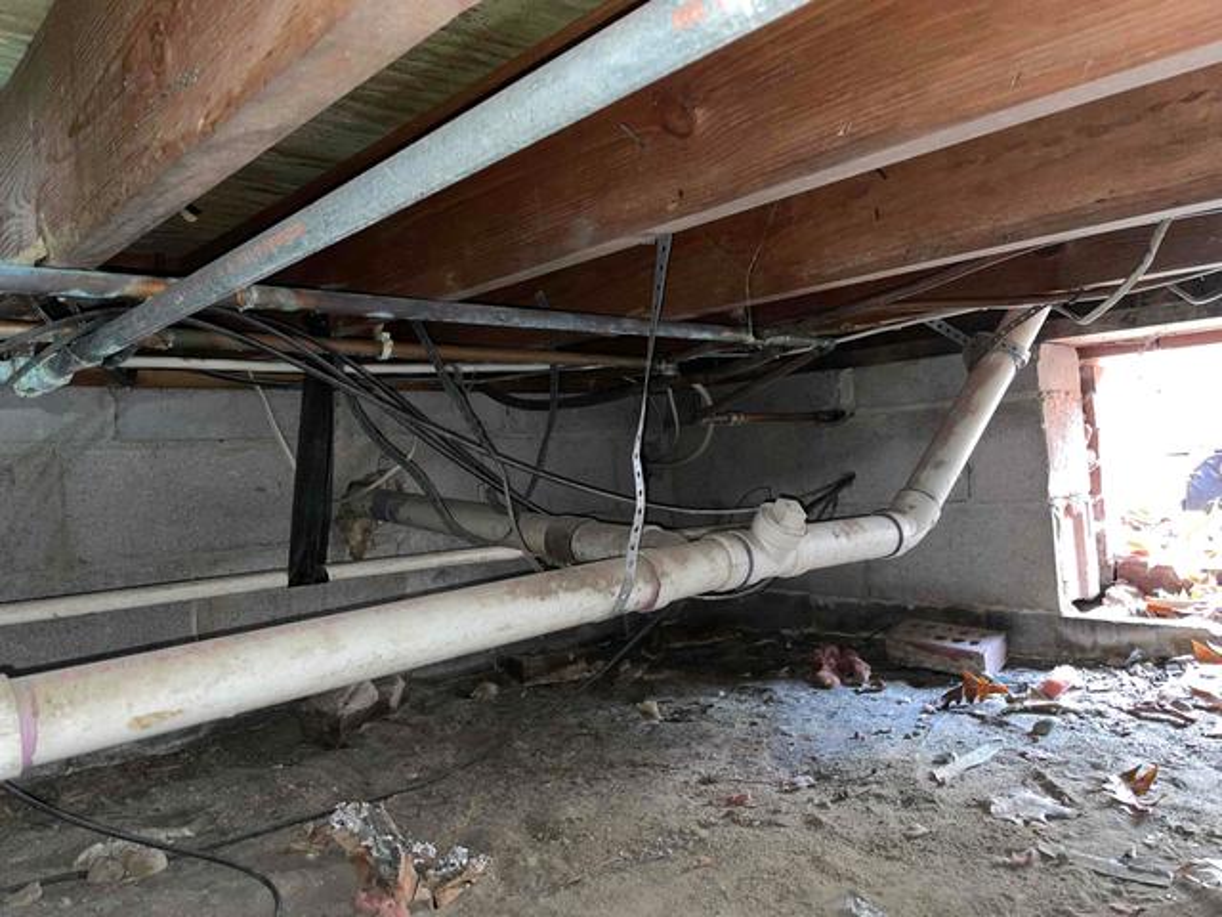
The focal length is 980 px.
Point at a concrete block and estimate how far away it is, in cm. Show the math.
Position in the image: (174, 501)
Opposite edges: (65, 505), (291, 495)
Span in the image = sqrt((291 - 65)^2 + (505 - 495)^2) = 226 px
Actual span ≈ 39.0 cm
Distance from the camera = focal length * actual span / span in the image = 980 * 39.0 / 226 = 169.1 cm
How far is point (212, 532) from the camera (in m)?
1.732
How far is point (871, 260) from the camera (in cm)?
107.7
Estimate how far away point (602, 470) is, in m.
2.347
